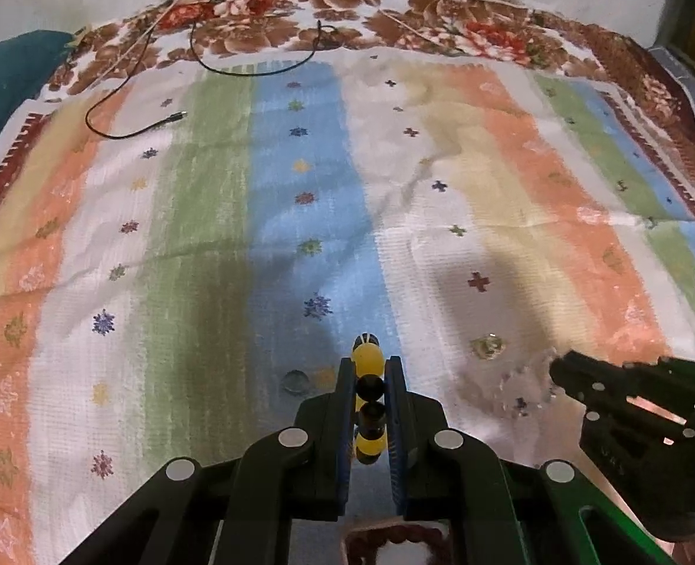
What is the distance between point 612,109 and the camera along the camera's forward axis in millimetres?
560

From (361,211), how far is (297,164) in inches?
3.82

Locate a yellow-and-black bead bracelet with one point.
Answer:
[368, 399]

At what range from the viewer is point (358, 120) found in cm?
42.5

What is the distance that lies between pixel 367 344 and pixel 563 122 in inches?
23.04

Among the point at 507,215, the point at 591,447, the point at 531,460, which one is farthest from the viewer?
the point at 507,215

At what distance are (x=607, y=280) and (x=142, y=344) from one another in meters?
0.451

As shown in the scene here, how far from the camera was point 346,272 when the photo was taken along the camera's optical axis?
1.002 feet

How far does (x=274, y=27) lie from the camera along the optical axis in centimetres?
57.0

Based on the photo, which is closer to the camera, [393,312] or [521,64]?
[393,312]

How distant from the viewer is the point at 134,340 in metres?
0.254

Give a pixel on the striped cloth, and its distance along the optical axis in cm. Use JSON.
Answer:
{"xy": [186, 222], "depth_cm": 32.6}

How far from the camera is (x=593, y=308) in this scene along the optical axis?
30.0 cm

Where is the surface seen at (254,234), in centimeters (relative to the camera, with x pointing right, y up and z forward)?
(-8.5, 4.3, 32.2)

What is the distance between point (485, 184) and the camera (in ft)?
1.213

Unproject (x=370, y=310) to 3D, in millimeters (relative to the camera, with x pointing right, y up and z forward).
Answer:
(18, -23, 288)

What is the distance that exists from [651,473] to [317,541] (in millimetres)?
197

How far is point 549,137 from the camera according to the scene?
458 millimetres

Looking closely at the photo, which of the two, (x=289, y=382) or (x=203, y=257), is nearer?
(x=289, y=382)
